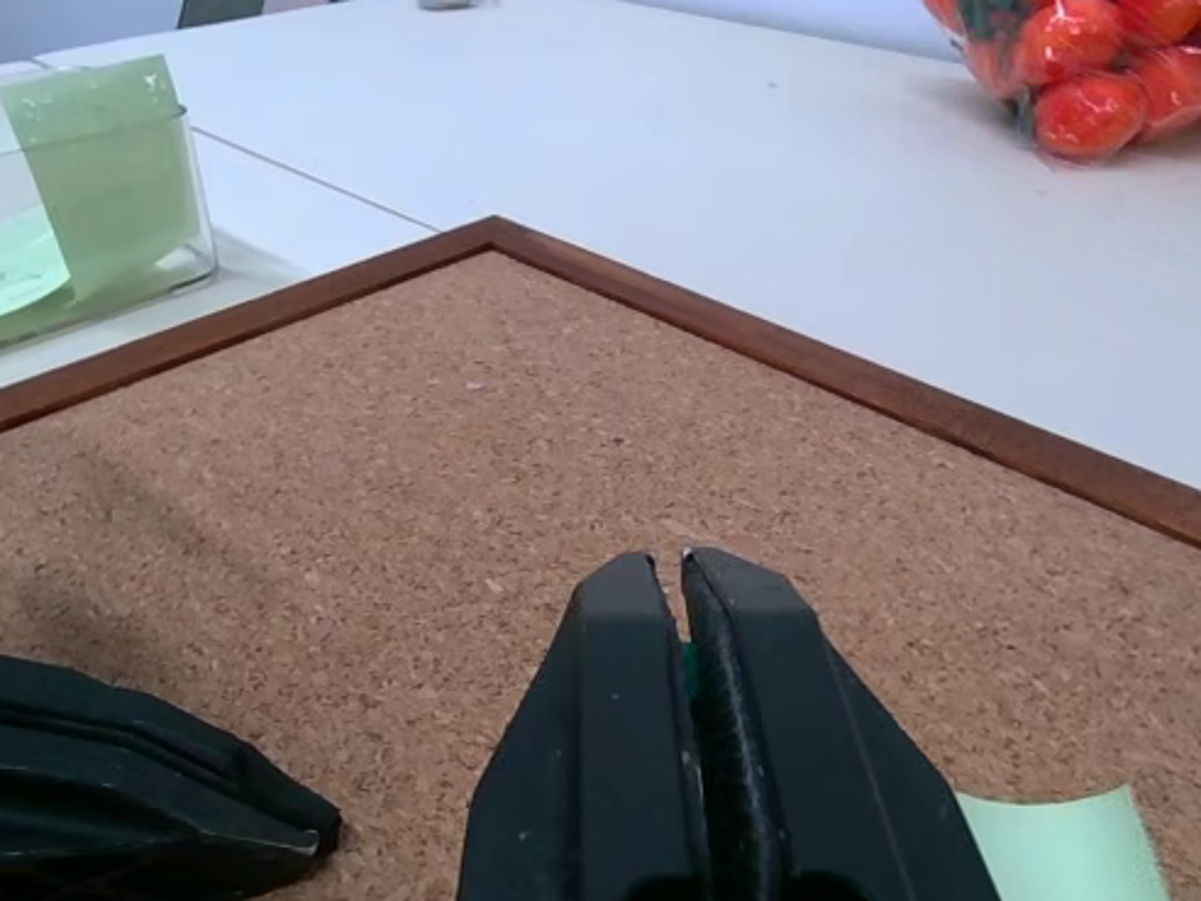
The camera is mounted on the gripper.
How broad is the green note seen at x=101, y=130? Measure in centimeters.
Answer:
Looks like 4.9 centimeters.
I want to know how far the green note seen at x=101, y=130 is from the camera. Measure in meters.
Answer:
Depth: 0.291 meters.
